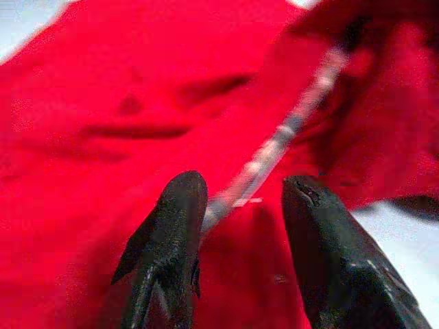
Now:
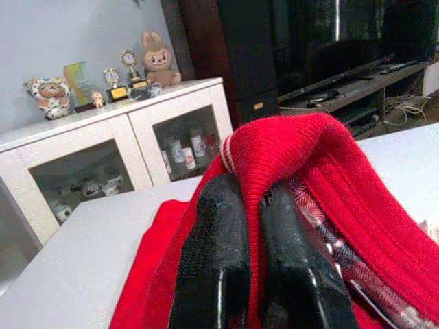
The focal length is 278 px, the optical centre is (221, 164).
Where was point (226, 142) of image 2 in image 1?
moved
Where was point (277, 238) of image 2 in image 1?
on the gripper
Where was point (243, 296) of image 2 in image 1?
on the gripper
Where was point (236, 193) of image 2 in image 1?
on the gripper
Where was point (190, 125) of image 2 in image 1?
out of view
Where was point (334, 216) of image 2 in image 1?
moved
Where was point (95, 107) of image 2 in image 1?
out of view
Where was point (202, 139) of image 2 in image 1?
out of view
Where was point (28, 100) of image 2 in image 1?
out of view
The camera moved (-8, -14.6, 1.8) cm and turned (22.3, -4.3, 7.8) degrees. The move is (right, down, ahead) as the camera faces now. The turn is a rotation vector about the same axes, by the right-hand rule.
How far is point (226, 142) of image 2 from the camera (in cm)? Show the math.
In image 1: it moved, so can't triangulate
Depth by eye ≈ 9.7 cm
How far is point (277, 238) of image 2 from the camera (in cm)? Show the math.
In image 1: it moves with the camera, so can't triangulate
Depth by eye ≈ 6.4 cm
